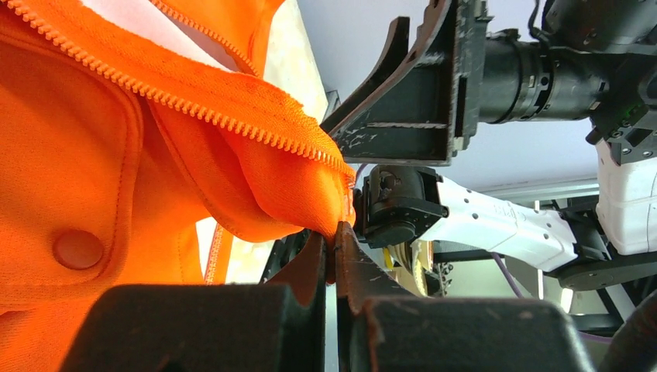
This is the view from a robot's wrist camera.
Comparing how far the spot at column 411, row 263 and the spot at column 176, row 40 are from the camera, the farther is the spot at column 411, row 263.
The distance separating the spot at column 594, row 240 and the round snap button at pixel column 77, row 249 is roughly 20in.
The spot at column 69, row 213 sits 5in from the camera.
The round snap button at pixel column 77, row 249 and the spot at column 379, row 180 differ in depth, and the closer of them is the round snap button at pixel column 77, row 249.
